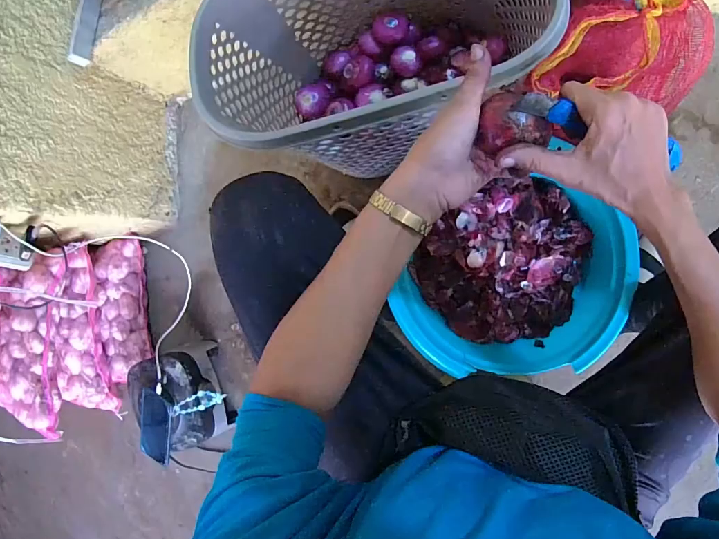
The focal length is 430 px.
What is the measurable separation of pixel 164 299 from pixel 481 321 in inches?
28.79

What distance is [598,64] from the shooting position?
1.804 ft

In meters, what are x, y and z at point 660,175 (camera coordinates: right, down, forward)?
(0.218, -0.077, 0.255)

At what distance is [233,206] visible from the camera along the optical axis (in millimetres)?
367

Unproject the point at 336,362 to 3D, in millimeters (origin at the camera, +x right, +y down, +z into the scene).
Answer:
(-19, 71, 329)

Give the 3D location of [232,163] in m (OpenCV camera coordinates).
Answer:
(-0.302, -0.245, 0.942)

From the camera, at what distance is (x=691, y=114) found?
2.178 feet

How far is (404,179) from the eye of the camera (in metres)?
0.31

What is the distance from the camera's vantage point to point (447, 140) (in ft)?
0.99

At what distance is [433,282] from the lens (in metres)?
0.69

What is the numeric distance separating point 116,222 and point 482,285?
72.8cm

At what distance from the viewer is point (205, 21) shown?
475 mm

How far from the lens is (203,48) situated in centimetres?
48.6

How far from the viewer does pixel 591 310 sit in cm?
62.8

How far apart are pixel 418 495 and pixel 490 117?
278 millimetres
